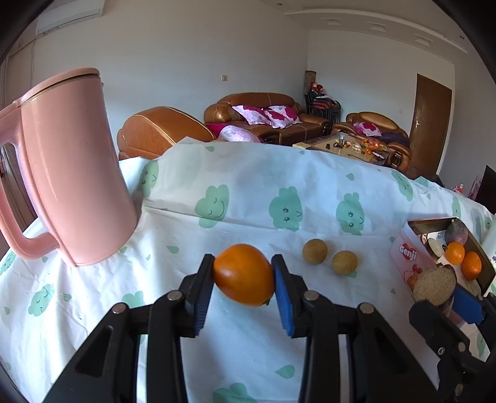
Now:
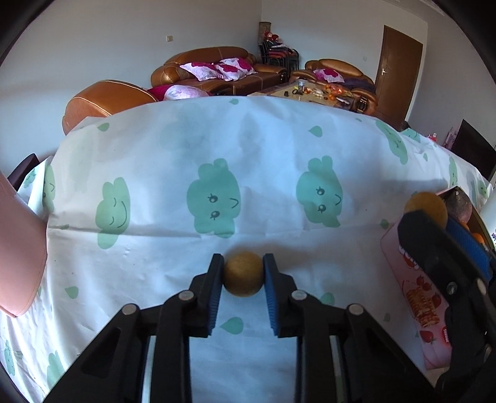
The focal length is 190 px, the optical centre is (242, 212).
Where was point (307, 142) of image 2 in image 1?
[344, 183]
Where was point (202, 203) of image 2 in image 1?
[279, 211]
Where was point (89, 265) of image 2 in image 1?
[191, 235]
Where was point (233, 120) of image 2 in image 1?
[301, 164]
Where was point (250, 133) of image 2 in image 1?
[311, 173]
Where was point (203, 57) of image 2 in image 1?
[254, 102]
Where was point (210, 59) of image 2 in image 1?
[260, 104]
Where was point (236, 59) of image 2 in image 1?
[283, 107]
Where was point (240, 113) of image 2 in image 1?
[306, 160]
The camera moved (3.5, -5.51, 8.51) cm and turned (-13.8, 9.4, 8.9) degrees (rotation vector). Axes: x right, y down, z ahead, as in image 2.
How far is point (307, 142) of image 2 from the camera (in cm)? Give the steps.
In image 1: (344, 183)
Lens distortion: too large to triangulate
Depth ≈ 15.1 cm
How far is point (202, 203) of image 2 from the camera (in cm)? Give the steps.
In image 1: (279, 211)
Lens distortion: small
Corrected for the turn = (279, 211) rotated by (13.8, -9.4, -8.9) degrees = (244, 161)
Parallax in x = 244 - 202 = 42 px
Pixels from centre = 244 - 242 = 2 px
Depth = (focal length × move right - pixels from centre × move ahead) / parallax = (190 × 3.5 - 2 × 8.51) / 42 = (665 - 17.02) / 42 = 647.98 / 42 = 15.4 cm
